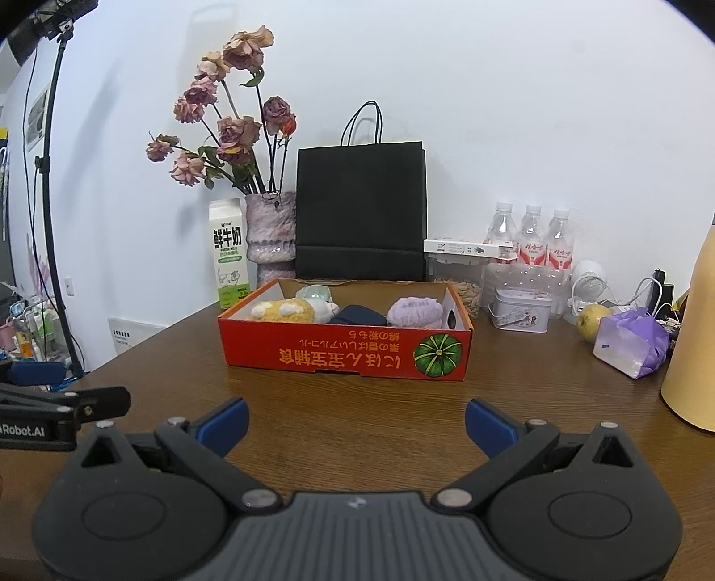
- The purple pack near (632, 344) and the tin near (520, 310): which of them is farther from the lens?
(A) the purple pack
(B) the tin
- B
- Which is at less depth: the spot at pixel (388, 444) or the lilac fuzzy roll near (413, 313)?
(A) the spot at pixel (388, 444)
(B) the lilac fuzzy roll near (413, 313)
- A
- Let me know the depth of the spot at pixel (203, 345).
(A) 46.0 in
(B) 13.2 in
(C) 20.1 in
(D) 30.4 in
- C
